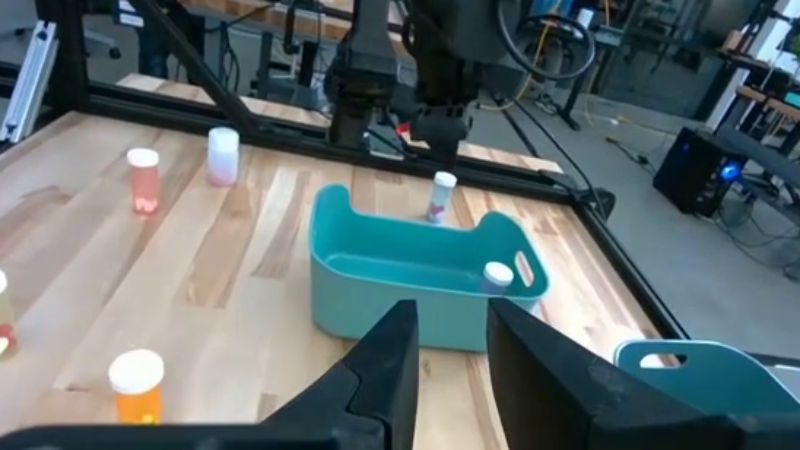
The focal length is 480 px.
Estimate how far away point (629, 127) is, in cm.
447.3
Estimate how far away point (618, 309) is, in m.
0.525
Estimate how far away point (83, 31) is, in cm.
57.9
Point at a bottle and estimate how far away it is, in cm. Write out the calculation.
Location: (222, 164)
Edges: (222, 127), (222, 186)
Size in pixels = 186 - 127 = 59 px
Real size: about 6.6 cm
Distance from the camera = focal length * real size / size in pixels = 480 * 6.6 / 59 = 53.7 cm
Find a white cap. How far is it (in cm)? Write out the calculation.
Location: (135, 371)
Edges: (136, 349), (136, 393)
Size in pixels = 393 - 349 = 44 px
Real size: about 2.5 cm
Distance from the camera = focal length * real size / size in pixels = 480 * 2.5 / 44 = 27.3 cm
